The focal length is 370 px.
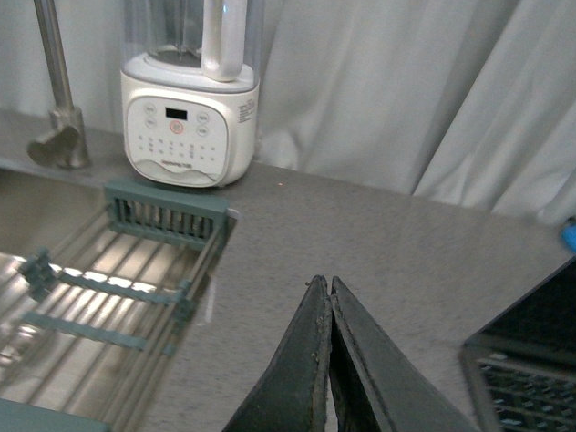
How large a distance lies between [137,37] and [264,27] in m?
0.203

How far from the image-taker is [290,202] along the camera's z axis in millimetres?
611

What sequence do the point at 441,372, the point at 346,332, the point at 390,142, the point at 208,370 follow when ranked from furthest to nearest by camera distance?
1. the point at 390,142
2. the point at 441,372
3. the point at 208,370
4. the point at 346,332

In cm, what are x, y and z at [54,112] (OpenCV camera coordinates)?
(-35.6, -15.7, 55.0)

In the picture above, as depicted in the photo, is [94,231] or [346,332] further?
[94,231]

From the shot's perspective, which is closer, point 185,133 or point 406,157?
point 185,133

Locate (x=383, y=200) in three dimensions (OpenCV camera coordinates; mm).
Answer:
(175, -28, 670)

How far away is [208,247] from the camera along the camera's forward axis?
53.3cm

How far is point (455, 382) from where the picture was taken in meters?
0.370

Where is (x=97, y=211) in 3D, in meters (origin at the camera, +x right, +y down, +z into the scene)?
(-0.301, -0.006, 0.570)

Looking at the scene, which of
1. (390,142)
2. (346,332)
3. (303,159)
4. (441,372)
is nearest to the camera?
(346,332)

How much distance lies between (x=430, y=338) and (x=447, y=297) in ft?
0.280

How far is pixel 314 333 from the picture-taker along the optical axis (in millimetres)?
74

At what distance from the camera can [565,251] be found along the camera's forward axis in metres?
0.630

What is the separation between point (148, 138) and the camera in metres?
0.526

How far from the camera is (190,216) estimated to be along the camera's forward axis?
1.867ft

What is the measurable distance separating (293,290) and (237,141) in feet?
0.799

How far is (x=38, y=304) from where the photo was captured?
0.456 metres

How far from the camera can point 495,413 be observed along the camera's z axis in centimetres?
33.7

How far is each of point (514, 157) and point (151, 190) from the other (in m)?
0.634

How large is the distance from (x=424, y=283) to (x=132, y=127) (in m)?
0.464

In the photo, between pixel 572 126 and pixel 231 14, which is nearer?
pixel 231 14

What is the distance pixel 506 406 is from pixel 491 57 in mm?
493
